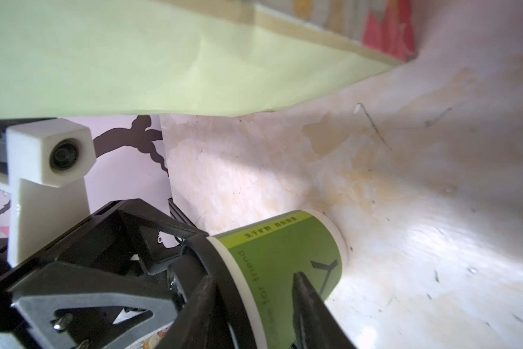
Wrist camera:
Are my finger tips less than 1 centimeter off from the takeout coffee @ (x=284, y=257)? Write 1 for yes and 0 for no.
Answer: 0
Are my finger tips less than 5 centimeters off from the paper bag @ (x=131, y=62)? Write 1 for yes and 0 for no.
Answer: 0
